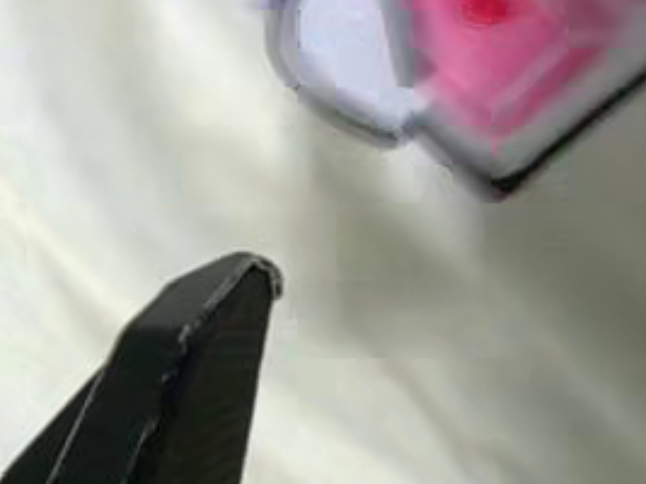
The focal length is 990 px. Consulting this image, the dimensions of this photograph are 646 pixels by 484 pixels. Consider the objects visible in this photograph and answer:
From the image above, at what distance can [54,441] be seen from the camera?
8.1 centimetres

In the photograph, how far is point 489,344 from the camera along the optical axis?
0.176 meters

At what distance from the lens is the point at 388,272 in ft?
0.577

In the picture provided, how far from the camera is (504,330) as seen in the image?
17.2 cm

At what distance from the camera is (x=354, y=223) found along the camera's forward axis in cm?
17.3

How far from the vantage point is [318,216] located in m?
0.175

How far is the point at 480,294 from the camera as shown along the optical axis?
0.558 feet

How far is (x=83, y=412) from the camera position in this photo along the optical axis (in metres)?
0.083

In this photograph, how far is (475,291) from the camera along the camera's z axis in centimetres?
17.0
